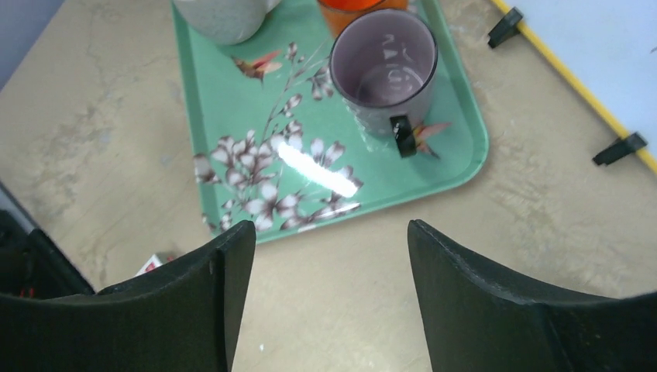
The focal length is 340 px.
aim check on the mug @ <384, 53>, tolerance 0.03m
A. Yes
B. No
B
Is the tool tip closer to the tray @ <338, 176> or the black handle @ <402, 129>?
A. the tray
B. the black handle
B
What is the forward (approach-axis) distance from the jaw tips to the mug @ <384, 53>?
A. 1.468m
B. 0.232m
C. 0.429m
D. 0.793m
B
